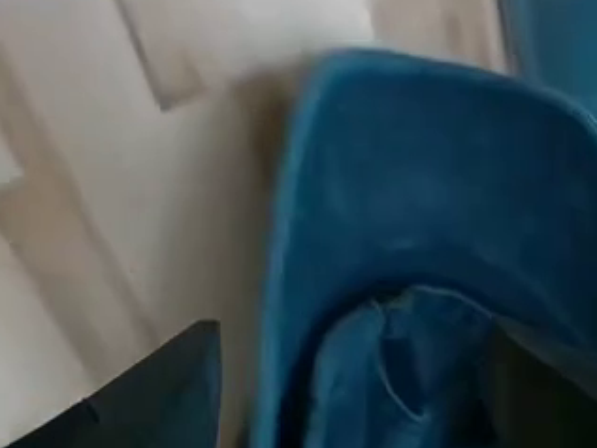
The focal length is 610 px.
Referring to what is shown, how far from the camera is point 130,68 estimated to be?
0.614 ft

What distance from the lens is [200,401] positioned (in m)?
0.088

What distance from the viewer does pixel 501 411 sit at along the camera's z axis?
9.7cm

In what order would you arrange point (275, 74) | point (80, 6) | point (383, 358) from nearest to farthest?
point (80, 6), point (275, 74), point (383, 358)

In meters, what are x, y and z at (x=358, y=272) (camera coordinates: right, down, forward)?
(0.023, 0.018, 0.230)

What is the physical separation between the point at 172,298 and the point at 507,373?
0.135 m

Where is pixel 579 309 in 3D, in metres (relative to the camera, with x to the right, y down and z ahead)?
(0.115, 0.035, 0.247)

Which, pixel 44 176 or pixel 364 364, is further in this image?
pixel 364 364

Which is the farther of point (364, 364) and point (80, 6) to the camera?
point (364, 364)

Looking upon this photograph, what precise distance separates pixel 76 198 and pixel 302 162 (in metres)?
0.068

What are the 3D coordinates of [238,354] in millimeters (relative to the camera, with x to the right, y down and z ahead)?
(-22, 48, 225)

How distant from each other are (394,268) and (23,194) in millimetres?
136

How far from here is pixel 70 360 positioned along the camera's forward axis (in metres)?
0.192

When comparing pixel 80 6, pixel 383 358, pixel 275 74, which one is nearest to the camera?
pixel 80 6

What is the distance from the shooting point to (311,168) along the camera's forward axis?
0.646 ft

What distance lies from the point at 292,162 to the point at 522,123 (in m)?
0.115

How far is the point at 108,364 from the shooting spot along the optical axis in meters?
0.198

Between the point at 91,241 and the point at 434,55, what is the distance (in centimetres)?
15.3

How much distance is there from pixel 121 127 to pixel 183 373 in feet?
0.405

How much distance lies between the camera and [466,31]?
0.849 ft

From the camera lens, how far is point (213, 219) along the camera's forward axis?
210 mm

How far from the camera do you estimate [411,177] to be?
0.239 metres

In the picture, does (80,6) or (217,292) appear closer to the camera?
(80,6)
